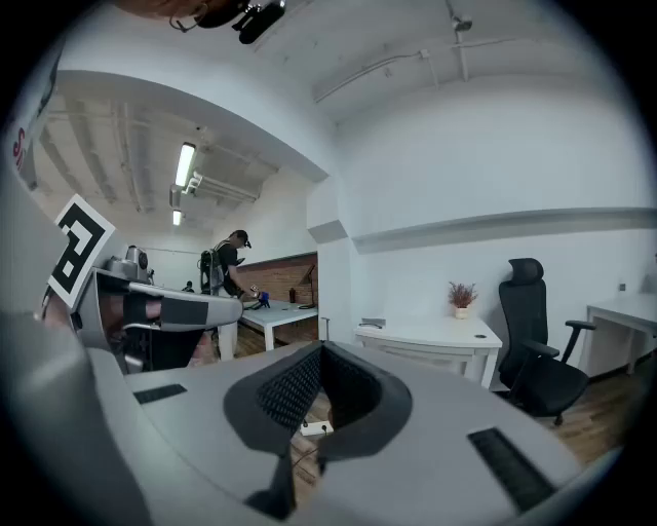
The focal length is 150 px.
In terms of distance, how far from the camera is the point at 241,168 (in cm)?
235.2

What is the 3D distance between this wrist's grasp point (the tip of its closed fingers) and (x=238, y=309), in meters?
0.088

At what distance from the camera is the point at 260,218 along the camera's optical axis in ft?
8.791

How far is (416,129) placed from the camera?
1.082 m

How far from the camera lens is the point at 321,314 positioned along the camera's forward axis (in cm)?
157.7

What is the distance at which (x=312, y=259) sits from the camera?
77.95 inches

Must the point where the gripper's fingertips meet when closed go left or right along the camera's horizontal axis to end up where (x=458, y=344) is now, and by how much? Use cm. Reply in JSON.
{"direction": "right", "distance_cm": 64.0}

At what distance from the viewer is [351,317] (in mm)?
1358

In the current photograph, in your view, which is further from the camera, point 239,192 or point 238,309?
point 239,192

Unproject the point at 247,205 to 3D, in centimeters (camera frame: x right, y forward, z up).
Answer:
(-171.2, 311.9, 127.3)

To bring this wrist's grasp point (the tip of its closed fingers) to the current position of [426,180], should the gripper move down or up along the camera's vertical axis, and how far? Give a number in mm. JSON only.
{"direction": "up", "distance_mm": 734}

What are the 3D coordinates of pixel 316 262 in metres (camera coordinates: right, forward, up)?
(-0.107, 1.934, 0.011)

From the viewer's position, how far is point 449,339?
0.608 metres

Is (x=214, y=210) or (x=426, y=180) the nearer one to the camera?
(x=426, y=180)

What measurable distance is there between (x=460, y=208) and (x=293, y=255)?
183.5 centimetres

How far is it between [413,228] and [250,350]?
2580mm

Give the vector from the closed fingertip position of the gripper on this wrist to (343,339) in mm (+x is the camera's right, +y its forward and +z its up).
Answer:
(180, 1281, -674)

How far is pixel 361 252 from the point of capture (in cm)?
154.8

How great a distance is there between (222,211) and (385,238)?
14.003 ft

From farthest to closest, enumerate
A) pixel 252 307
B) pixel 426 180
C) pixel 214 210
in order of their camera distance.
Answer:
pixel 214 210
pixel 252 307
pixel 426 180

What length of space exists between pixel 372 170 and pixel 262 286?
8.108 feet

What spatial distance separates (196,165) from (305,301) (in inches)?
116.64

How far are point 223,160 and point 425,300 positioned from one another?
3.397 meters

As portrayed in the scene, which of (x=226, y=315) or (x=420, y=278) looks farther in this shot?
(x=420, y=278)

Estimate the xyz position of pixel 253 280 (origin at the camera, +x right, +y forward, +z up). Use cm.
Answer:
(-143.8, 291.9, -35.1)

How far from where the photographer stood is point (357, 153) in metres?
1.471

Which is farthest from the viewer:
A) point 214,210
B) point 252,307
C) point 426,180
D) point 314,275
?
point 214,210
